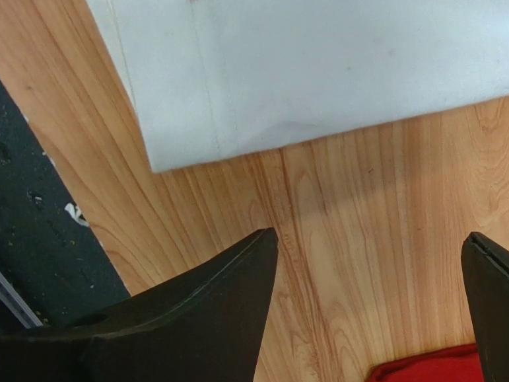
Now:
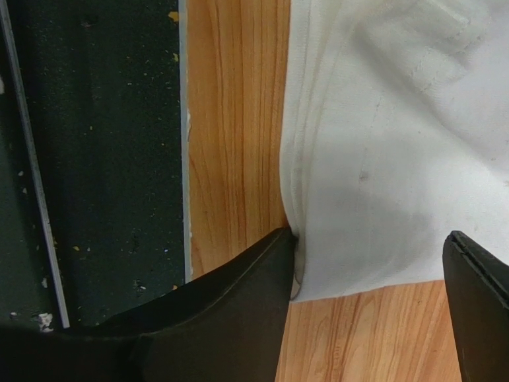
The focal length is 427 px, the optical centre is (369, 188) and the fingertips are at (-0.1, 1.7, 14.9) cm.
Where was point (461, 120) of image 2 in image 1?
out of view
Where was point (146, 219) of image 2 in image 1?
out of view
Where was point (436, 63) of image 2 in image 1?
out of view
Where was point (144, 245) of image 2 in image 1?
[16, 151]
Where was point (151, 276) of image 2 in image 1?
[43, 185]
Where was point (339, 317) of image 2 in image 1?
[271, 200]
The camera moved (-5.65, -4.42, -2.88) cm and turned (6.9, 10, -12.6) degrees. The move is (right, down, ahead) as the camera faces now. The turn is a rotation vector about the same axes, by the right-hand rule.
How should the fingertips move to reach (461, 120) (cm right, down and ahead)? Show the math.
Match in image 1: out of view, so can't triangulate
Depth ≈ 15.4 cm
Right of the camera = (x − centre x) × depth ÷ focal length = (461 − 369) × 15.4 ÷ 427 = 3.3 cm
Down from the camera = (y − centre y) × depth ÷ focal length = (120 − 188) × 15.4 ÷ 427 = -2.5 cm
Offset = (right, down, depth) − fingertips = (3.3, -2.5, 15.4) − (-0.1, 1.7, 14.9) = (3.4, -4.2, 0.5) cm
Would the fingertips close on that exact spot? no
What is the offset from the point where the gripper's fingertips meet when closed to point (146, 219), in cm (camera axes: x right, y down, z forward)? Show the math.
Match in image 1: out of view, so can't triangulate
Depth ≈ 14.3 cm
Right of the camera = (x − centre x) × depth ÷ focal length = (146 − 369) × 14.3 ÷ 427 = -7.5 cm
Down from the camera = (y − centre y) × depth ÷ focal length = (219 − 188) × 14.3 ÷ 427 = 1.0 cm
Offset = (right, down, depth) − fingertips = (-7.5, 1.0, 14.3) − (-0.1, 1.7, 14.9) = (-7.4, -0.7, -0.6) cm
Would the fingertips close on that exact spot? no
